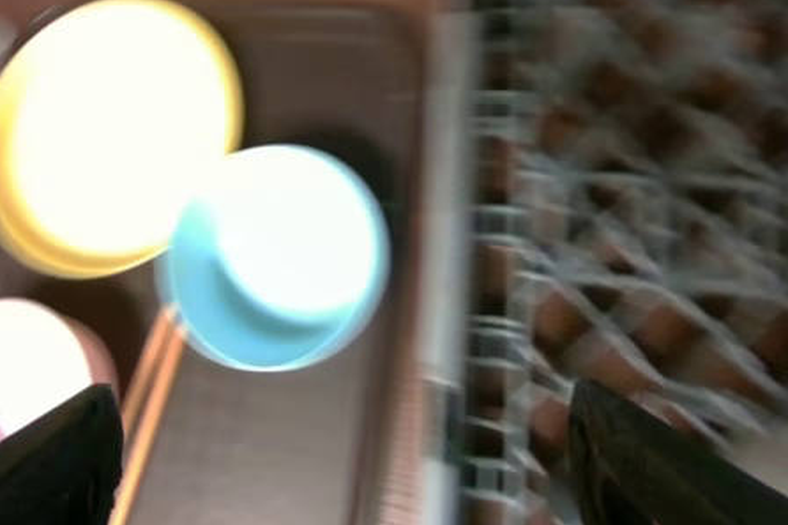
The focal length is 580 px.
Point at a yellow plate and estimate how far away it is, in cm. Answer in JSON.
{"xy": [112, 121], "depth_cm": 38.7}
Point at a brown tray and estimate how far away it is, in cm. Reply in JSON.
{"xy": [264, 465], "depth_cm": 32.9}
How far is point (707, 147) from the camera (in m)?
0.297
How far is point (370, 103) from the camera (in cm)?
35.1
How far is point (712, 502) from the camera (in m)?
0.066
